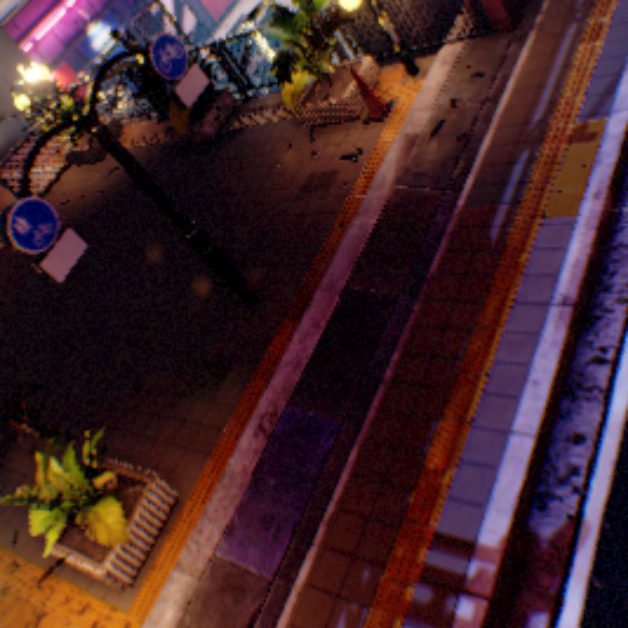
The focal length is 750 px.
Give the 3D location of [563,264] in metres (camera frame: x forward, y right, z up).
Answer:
(7.64, 2.46, 0.54)

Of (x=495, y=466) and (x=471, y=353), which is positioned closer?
(x=495, y=466)

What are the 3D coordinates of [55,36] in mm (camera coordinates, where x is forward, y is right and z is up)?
(29571, -10838, 11644)

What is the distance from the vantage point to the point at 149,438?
29.8 ft

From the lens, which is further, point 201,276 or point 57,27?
point 57,27

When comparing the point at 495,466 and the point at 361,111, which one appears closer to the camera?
the point at 495,466

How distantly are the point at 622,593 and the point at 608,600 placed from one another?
112 mm

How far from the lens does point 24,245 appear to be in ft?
23.4

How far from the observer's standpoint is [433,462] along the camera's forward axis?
23.1ft

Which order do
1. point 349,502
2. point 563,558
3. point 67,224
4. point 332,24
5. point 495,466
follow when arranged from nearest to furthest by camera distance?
point 563,558
point 495,466
point 349,502
point 332,24
point 67,224

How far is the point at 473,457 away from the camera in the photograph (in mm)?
6889

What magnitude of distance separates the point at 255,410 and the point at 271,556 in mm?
1596

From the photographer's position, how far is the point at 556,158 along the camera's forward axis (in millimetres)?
8598

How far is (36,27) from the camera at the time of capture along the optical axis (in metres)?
29.0

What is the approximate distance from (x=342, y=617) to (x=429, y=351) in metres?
2.62

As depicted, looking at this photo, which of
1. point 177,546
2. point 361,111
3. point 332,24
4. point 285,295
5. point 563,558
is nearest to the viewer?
point 563,558

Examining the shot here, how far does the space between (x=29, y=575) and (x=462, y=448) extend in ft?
16.7

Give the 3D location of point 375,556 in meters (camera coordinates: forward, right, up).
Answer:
(6.83, 0.50, -2.01)

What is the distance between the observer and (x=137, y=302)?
1119 cm

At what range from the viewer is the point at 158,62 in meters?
8.21

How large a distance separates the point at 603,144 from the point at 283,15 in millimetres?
4785

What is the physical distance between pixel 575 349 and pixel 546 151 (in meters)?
2.70

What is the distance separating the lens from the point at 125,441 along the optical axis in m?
9.29
